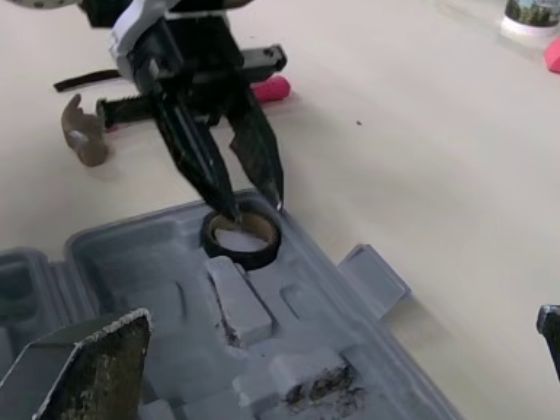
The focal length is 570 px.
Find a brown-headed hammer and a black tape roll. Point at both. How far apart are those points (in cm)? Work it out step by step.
Brown-headed hammer: pixel (83, 130), depth ≈ 38.3 cm
Black tape roll: pixel (240, 253), depth ≈ 29.0 cm
Difference in the image plane ≈ 14.7 cm
Depth difference = 38.3 − 29.0 = 9.3 cm
Straight-line distance = √(difference in the image plane² + depth difference²) = √(14.7² + 9.3²) = 17.4 cm
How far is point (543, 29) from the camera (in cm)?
55.8
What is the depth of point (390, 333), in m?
0.260
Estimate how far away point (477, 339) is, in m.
0.283
